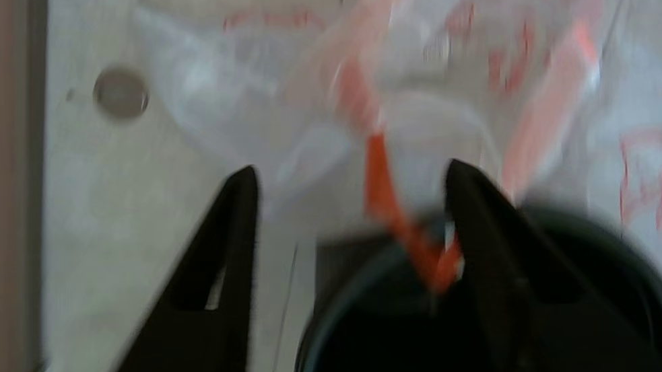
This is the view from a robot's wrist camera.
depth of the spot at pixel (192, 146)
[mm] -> 513
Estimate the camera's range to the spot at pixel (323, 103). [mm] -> 501
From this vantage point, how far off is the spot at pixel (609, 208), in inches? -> 20.7
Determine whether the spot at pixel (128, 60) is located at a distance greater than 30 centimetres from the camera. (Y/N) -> Y
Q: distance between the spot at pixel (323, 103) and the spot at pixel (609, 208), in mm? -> 356
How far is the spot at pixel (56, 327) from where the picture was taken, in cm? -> 53.7
